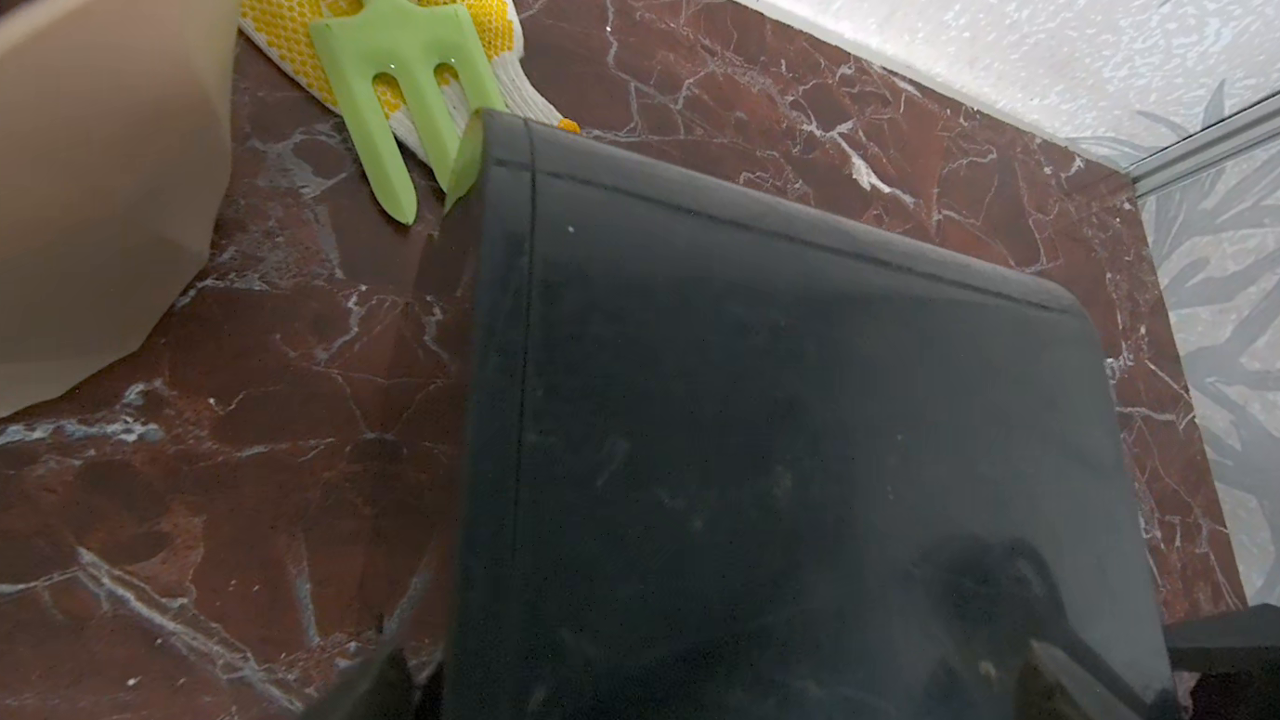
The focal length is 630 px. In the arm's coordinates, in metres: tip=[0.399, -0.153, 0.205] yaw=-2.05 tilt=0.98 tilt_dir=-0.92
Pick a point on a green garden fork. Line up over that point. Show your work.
Green garden fork: pixel (395, 40)
Going straight down, the gripper lands at: (697, 677)
Error right in the picture ≈ -0.061 m
Error up in the picture ≈ 0.228 m
Picture right, in the arm's axes = (cos(yaw), sin(yaw)) = (cos(-2.05), sin(-2.05)) = (-0.461, -0.887)
Picture up, in the arm's axes = (-sin(yaw), cos(yaw)) = (0.887, -0.461)
Move = error right × picture right + error up × picture up = -0.061 × (-0.461, -0.887) + 0.228 × (0.887, -0.461) = (0.230, -0.051) m
New position = tip + move = (0.399, -0.153) + (0.230, -0.051) = (0.629, -0.204) m
Distance to move = √(0.230² + (-0.051)²) = 0.236 m
Lined up before the move (within 0.02 m)? 0.236 ≥ 0.02, so no
